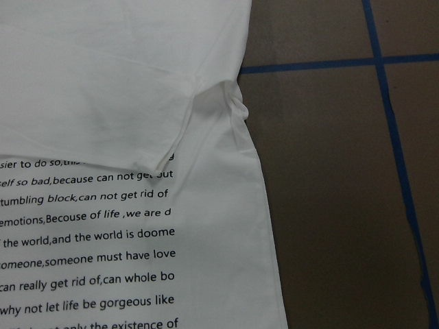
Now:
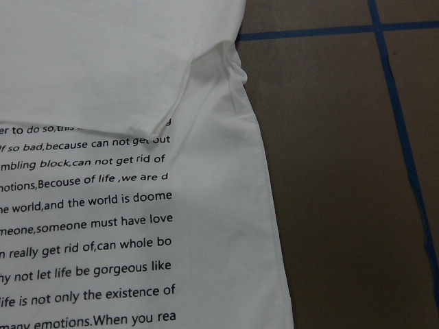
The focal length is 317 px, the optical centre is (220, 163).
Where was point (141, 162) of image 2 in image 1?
[145, 197]
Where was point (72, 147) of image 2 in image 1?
[78, 181]
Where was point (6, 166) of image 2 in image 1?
[15, 200]
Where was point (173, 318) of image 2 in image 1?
out of view
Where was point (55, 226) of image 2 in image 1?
[62, 260]
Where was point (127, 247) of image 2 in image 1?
[131, 281]
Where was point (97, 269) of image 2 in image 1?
[103, 302]
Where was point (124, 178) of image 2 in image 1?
[128, 214]
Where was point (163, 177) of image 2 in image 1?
[166, 213]
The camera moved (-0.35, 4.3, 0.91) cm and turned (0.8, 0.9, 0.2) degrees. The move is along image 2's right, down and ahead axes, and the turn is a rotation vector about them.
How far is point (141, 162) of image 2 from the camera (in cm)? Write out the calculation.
In image 1: (145, 197)
Lens distortion: small
Corrected for the turn = (145, 197) rotated by (-0.8, -0.9, -0.2) degrees = (140, 202)
Shift in y = 202 - 162 = 40 px
Pixels from centre = 202 - 163 = 39 px
Depth = (focal length * move down - pixels from centre * move ahead) / shift = (317 * 4.3 - 39 * 0.91) / 40 = (1363.1 - 35.49) / 40 = 1327.61 / 40 = 33.2 cm
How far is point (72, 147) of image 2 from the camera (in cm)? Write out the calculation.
In image 1: (78, 181)
Lens distortion: small
Corrected for the turn = (78, 181) rotated by (-0.8, -0.9, -0.2) degrees = (72, 186)
Shift in y = 186 - 147 = 39 px
Pixels from centre = 186 - 163 = 23 px
Depth = (focal length * move down - pixels from centre * move ahead) / shift = (317 * 4.3 - 23 * 0.91) / 39 = (1363.1 - 20.93) / 39 = 1342.17 / 39 = 34.4 cm
